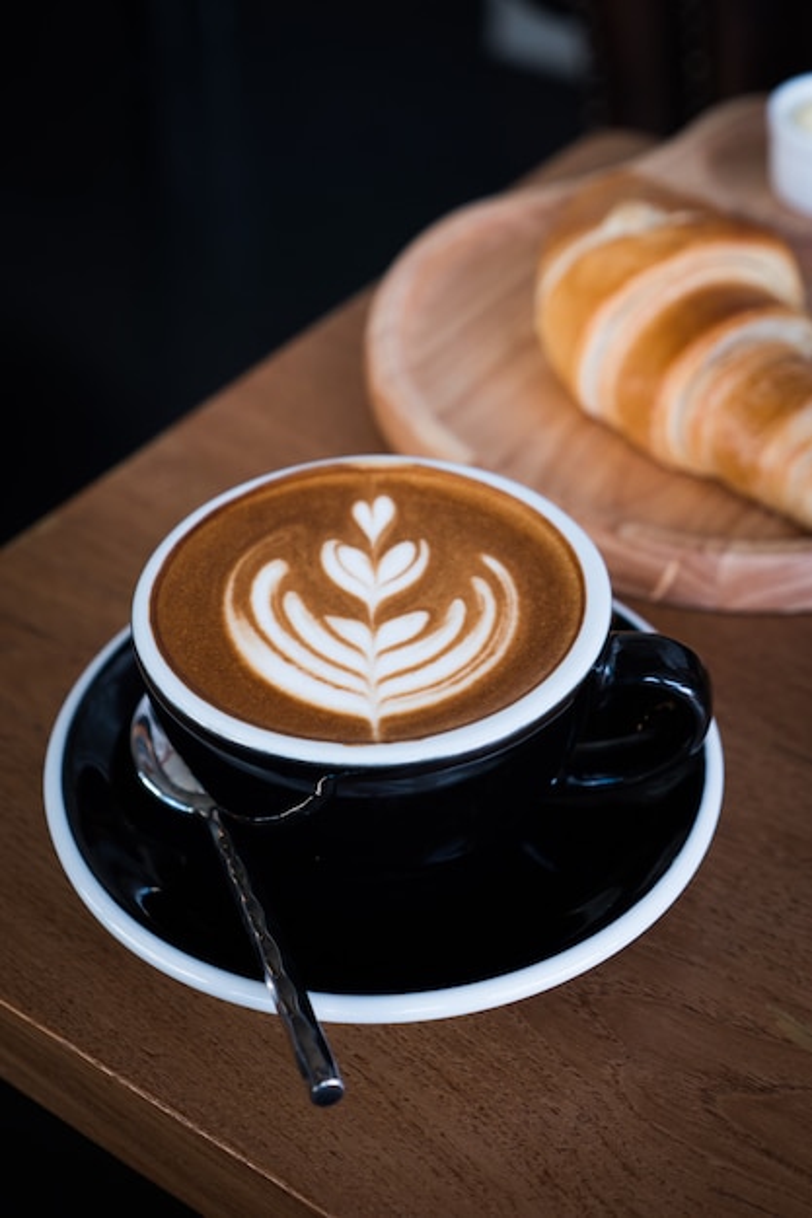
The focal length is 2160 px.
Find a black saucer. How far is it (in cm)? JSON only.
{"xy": [367, 917], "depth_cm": 47.8}
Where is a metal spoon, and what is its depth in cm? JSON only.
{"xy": [267, 946], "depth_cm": 45.7}
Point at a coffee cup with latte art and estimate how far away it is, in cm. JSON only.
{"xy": [398, 654], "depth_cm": 47.8}
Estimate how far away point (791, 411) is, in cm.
63.2
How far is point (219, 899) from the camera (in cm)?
48.0
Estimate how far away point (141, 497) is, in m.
0.650
